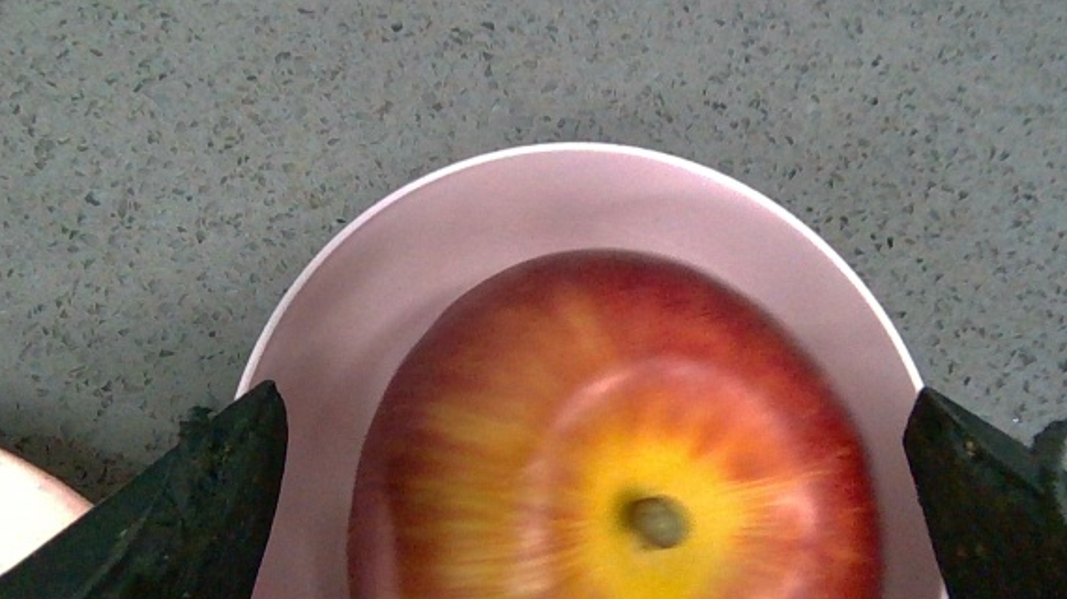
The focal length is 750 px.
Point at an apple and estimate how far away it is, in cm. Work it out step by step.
Pixel: (616, 504)
Endpoints: (356, 482), (871, 482)
Size in the image = 871 − 356 = 515 px
Real size ≈ 6.7 cm
Depth = focal length × real size ÷ size in the image = 750 × 6.7 ÷ 515 = 9.8 cm
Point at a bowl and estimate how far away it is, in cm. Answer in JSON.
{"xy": [504, 208], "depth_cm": 14.5}
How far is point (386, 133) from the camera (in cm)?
18.6
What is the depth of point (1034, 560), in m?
0.076
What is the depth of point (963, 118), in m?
0.200
